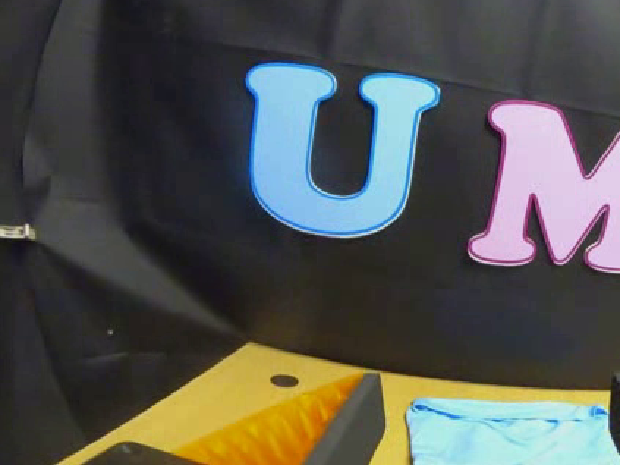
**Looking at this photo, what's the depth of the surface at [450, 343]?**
around 84.6 centimeters

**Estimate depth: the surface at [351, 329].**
around 90.5 centimeters

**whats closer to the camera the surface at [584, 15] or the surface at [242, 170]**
the surface at [584, 15]

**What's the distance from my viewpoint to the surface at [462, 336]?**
around 83.0 centimeters

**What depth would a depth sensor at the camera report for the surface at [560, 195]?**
around 68.1 centimeters

